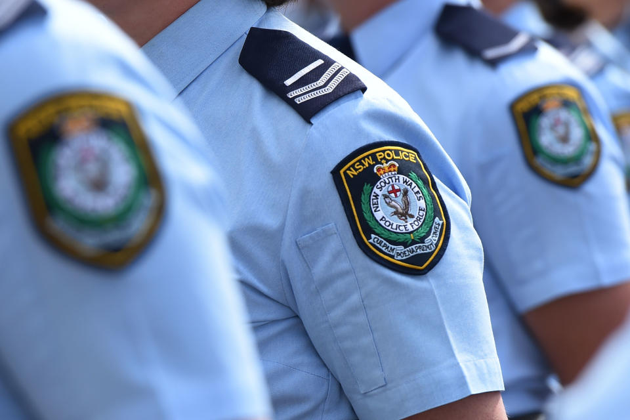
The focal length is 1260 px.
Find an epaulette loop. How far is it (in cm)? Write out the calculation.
Pixel: (296, 71)
Edge pixels: (245, 43), (364, 90)
Apparent size = √((364 − 245)² + (90 − 43)²) = 128 px
True size ≈ 10.0 cm
Distance from the camera = focal length × true size / apparent size = 1260 × 10.0 / 128 = 98.4 cm
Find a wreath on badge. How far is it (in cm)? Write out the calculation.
Pixel: (392, 234)
Edge pixels: (363, 212), (432, 217)
Apparent size = √((432 − 363)² + (217 − 212)²) = 69 px
True size ≈ 5.2 cm
Distance from the camera = focal length × true size / apparent size = 1260 × 5.2 / 69 = 95.0 cm
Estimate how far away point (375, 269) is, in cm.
93.0
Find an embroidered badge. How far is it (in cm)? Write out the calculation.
Pixel: (89, 176)
Edge pixels: (52, 99), (127, 262)
Apparent size = √((127 − 52)² + (262 − 99)²) = 179 px
True size ≈ 9.7 cm
Distance from the camera = focal length × true size / apparent size = 1260 × 9.7 / 179 = 68.3 cm
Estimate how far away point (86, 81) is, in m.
0.69
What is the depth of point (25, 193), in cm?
67.3
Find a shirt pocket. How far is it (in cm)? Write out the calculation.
Pixel: (343, 304)
Edge pixels: (315, 230), (373, 389)
Apparent size = √((373 − 315)² + (389 − 230)²) = 169 px
True size ≈ 12.5 cm
Distance from the camera = focal length × true size / apparent size = 1260 × 12.5 / 169 = 93.2 cm
